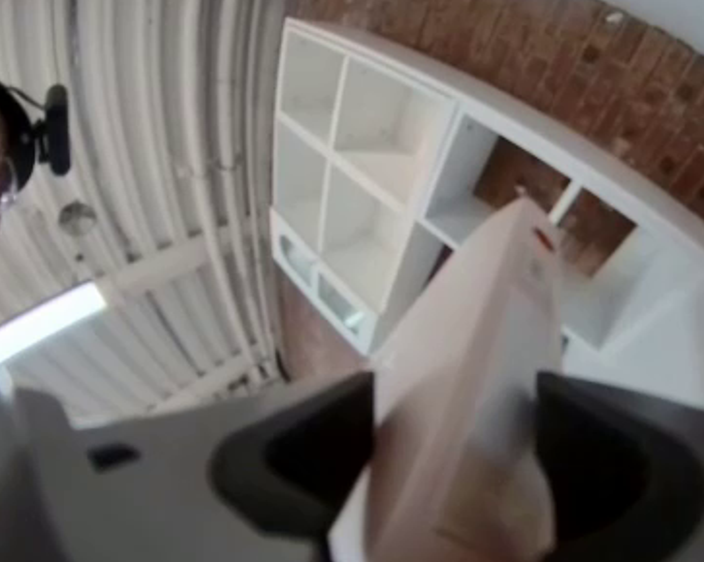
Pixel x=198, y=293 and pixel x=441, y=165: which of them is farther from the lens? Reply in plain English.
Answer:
Pixel x=198, y=293, by depth.
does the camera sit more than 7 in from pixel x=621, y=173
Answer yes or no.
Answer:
yes
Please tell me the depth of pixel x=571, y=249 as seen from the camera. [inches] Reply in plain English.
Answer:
25.2 in, roughly.
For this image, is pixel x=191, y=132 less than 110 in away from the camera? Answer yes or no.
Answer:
yes
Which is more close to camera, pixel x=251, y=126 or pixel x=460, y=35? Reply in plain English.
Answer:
I'd say pixel x=460, y=35.
